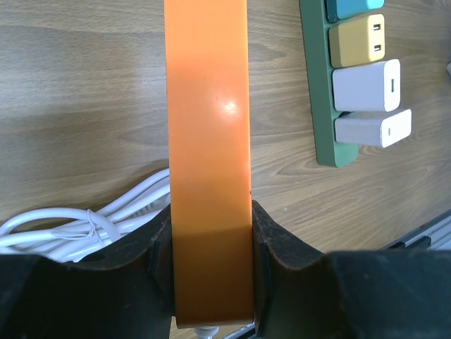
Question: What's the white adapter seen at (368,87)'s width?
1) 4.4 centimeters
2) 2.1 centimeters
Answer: 1

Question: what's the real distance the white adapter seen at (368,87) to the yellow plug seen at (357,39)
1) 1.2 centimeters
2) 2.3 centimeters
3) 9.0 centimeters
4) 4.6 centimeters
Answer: 4

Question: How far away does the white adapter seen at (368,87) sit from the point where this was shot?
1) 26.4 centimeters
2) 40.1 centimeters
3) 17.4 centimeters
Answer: 1

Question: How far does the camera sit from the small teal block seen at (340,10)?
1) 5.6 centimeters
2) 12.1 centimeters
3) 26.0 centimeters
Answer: 3

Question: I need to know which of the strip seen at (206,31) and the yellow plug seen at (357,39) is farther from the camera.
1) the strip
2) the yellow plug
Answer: 2

